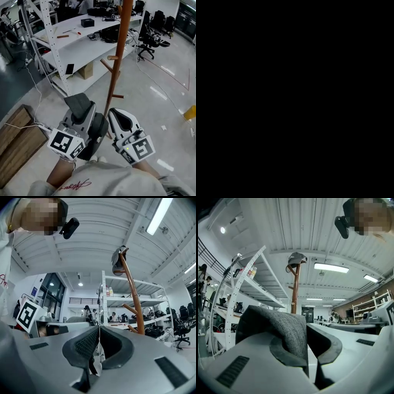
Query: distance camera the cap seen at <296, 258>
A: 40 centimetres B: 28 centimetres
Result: A
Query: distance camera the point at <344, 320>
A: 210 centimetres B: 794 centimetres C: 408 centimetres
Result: C
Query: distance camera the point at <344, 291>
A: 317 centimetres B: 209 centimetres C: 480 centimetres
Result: A
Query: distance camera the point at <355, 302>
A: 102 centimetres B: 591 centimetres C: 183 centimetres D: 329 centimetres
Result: D
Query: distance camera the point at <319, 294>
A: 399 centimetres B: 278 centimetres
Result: A
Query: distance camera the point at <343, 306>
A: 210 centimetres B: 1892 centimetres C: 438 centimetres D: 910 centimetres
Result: C
